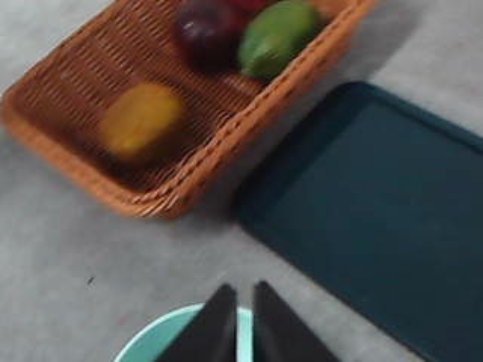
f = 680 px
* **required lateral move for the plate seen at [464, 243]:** right
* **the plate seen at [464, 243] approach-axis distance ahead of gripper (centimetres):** 29.2
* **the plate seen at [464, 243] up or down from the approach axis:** down
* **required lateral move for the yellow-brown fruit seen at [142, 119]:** left
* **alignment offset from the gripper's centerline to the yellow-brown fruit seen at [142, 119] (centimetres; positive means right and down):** -7.4, 9.6
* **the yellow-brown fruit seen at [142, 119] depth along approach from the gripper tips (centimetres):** 37.5
